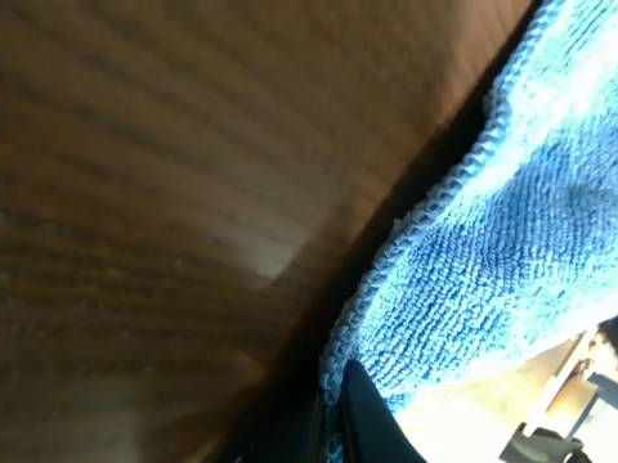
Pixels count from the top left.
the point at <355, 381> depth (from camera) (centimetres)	8
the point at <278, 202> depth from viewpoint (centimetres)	7
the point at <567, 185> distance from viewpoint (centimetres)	11
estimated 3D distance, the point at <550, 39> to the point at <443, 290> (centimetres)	6
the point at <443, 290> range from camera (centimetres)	10
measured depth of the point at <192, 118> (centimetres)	5
